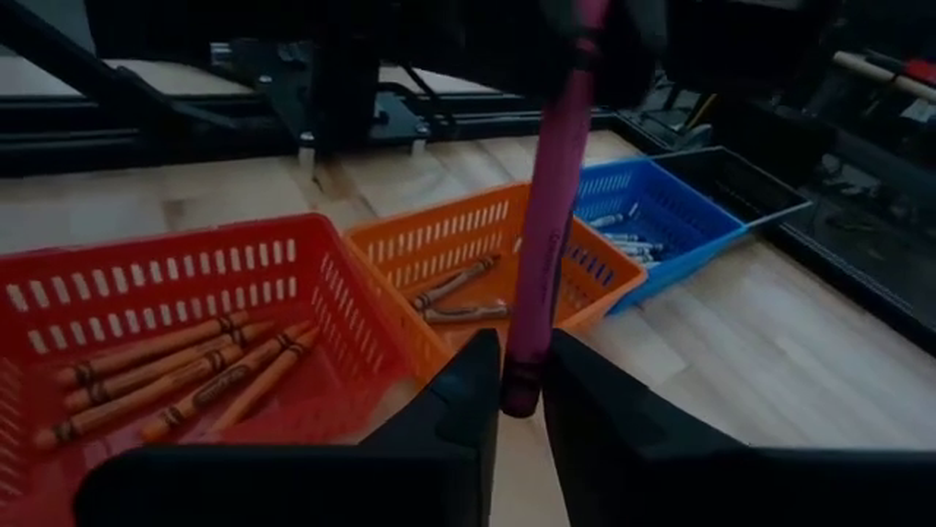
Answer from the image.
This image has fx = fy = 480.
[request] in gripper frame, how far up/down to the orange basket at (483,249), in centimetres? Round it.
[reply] 5 cm down
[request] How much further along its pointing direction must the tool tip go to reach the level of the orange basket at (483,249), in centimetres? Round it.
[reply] approximately 23 cm
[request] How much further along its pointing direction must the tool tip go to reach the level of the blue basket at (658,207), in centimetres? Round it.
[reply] approximately 33 cm
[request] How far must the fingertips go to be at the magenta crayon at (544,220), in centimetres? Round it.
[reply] approximately 4 cm
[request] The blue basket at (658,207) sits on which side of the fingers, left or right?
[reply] right
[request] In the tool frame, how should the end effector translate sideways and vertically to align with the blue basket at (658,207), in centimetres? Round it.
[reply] 16 cm right and 5 cm down
